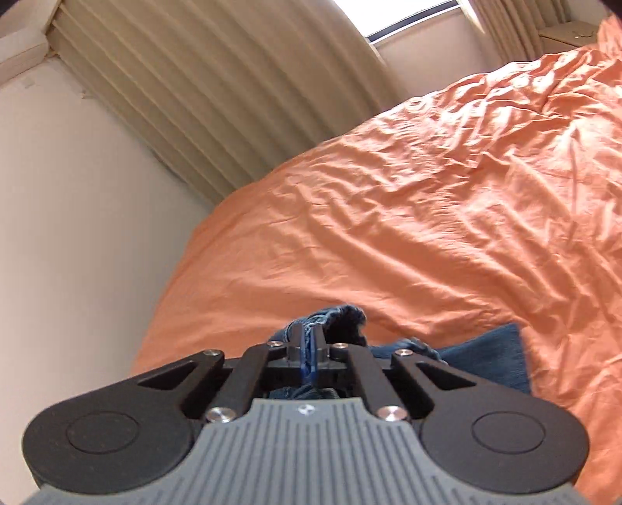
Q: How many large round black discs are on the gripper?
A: There are two, one on each side.
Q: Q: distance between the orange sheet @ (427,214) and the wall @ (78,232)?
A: 1.528 m
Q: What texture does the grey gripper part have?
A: It has a ribbed surface with parallel ridges.
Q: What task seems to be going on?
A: The gripper seems to be picking up or moving a piece of denim on a bed.
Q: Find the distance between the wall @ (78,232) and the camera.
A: 1.102 m
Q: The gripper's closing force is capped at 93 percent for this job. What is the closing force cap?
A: 93 percent
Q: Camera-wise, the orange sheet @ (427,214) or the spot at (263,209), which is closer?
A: the orange sheet @ (427,214)
